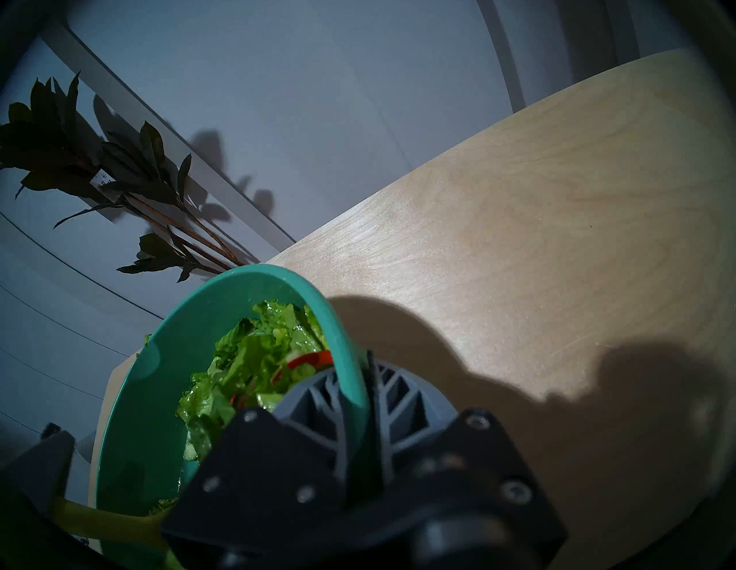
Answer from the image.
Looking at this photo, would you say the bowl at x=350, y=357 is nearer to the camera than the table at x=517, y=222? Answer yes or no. yes
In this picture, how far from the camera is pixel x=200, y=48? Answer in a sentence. Seen from the camera, pixel x=200, y=48 lies at a depth of 89.2 cm.
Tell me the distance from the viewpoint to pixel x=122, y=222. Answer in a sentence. From where the picture was taken, pixel x=122, y=222 is about 118.5 cm away.
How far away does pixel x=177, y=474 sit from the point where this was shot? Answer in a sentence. Looking through the camera, pixel x=177, y=474 is about 18.3 cm away.
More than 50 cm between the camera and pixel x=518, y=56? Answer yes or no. yes
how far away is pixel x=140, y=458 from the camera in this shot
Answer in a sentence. Looking through the camera, pixel x=140, y=458 is about 16.8 cm away.
